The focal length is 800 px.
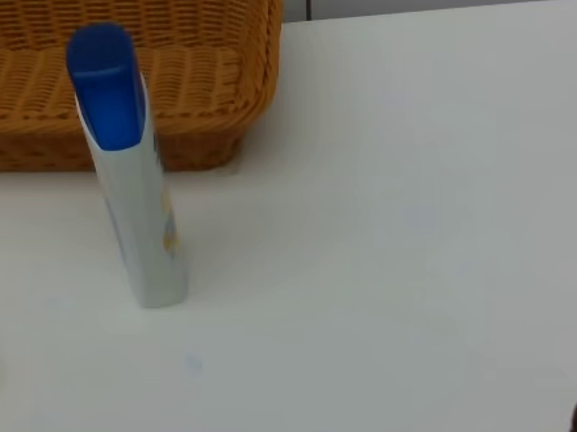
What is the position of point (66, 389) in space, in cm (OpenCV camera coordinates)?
(-12.0, 9.4, 42.8)

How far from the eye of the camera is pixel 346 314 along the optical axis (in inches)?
18.05

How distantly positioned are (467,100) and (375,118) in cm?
6.9

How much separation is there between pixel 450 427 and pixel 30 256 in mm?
270

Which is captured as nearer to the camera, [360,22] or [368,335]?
[368,335]

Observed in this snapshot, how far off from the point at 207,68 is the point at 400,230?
21.6 cm

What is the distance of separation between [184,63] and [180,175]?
12.4cm

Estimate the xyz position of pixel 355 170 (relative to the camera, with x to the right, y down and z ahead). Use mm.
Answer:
(45, -31, 541)

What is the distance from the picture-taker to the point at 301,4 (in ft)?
2.337

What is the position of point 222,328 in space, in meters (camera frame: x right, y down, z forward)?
(-0.037, 0.065, 0.454)

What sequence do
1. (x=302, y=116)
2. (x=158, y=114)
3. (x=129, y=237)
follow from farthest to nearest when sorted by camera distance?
(x=302, y=116) > (x=158, y=114) > (x=129, y=237)

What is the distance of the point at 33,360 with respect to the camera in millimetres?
441

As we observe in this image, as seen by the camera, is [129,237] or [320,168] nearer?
[129,237]

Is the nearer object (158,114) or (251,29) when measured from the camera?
(158,114)

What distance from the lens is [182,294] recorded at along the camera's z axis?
466 mm

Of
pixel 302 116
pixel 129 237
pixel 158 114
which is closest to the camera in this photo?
pixel 129 237

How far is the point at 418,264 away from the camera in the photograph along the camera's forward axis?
1.583 feet

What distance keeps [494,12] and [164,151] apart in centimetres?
30.8

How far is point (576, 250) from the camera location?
487 mm

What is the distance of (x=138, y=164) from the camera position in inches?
15.01

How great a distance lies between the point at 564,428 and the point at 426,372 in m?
0.071

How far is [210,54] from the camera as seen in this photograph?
2.078 ft

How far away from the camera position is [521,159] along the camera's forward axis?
54.3cm
